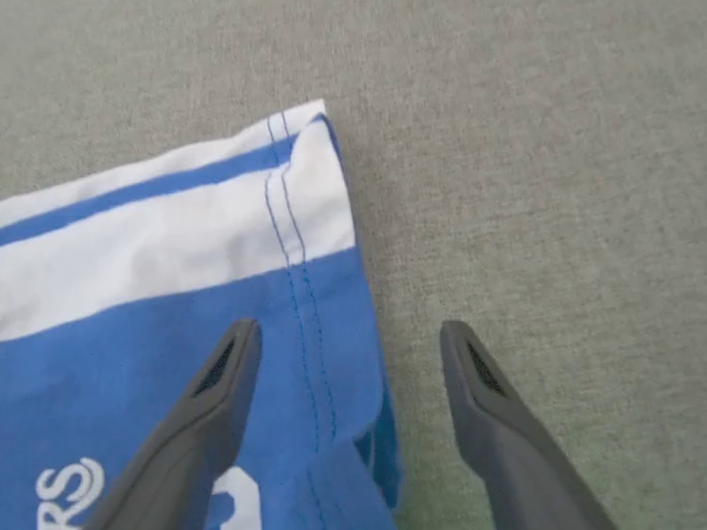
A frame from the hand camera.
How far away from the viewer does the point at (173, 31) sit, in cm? ~21.0 cm
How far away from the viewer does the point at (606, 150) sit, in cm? ~13.6 cm
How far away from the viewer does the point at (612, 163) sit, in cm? ~13.4 cm
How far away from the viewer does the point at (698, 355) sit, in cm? ~10.6 cm
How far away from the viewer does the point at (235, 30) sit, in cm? ~19.9 cm
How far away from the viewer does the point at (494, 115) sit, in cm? ~15.0 cm
